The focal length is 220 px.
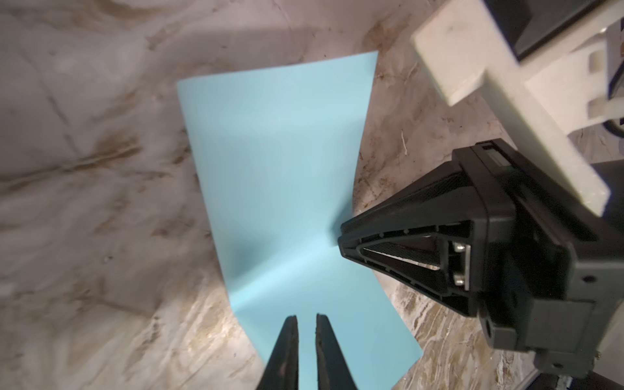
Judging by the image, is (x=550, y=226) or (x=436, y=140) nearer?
(x=550, y=226)

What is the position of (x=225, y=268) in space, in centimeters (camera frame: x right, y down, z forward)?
(-4.9, 3.5, 13.0)

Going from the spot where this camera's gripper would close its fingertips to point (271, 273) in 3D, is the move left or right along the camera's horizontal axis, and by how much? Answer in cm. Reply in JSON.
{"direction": "left", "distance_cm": 2.2}

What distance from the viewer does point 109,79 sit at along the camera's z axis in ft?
0.343

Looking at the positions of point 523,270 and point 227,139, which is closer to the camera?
point 523,270

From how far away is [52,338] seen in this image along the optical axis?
0.102m

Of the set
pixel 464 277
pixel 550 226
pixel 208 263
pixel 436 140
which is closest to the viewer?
pixel 550 226

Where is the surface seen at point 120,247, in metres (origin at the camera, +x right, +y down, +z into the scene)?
(-0.094, 0.020, 0.110)

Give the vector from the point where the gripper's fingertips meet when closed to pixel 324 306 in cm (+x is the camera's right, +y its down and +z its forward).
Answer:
(1.3, 1.7, 6.3)

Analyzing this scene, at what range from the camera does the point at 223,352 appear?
5.23 inches

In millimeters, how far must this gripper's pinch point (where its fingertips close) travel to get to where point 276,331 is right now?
60

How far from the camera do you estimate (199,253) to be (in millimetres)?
124

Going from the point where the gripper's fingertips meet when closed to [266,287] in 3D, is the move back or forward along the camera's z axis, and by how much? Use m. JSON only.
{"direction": "forward", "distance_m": 0.048}

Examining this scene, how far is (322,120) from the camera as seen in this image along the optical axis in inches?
5.46

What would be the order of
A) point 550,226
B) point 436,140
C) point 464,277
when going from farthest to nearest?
point 436,140
point 464,277
point 550,226

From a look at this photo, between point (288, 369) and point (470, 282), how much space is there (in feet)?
0.304

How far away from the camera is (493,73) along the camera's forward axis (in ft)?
0.249

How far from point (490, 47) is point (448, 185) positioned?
64 mm

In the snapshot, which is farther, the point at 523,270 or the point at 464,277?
the point at 464,277

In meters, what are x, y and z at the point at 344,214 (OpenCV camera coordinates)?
(0.027, 0.006, 0.159)

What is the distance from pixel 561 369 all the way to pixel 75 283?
217mm

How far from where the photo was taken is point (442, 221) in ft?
0.332

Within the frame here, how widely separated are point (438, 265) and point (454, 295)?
0.064 feet

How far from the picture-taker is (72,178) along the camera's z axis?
0.102 m

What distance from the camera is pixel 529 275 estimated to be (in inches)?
3.31

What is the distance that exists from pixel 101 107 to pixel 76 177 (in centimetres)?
3.3
